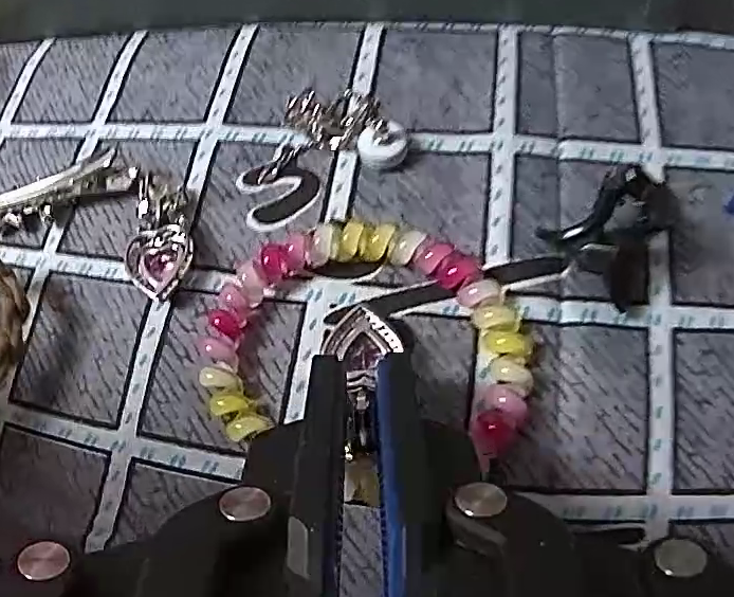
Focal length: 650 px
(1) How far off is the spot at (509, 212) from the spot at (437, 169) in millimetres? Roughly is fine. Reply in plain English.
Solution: 21 mm
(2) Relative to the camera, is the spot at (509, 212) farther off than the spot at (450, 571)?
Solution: Yes.
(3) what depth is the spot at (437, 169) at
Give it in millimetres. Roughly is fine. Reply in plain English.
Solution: Close to 158 mm.
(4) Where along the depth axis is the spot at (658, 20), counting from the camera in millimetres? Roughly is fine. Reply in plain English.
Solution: That's 160 mm.
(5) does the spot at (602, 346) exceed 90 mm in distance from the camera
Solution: Yes.
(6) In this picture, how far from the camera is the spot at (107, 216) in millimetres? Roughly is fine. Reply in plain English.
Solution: The spot at (107, 216) sits about 165 mm away.
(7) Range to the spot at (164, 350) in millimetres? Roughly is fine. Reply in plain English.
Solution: The depth is 149 mm.
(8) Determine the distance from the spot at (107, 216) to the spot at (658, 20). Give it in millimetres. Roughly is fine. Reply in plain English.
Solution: approx 164 mm
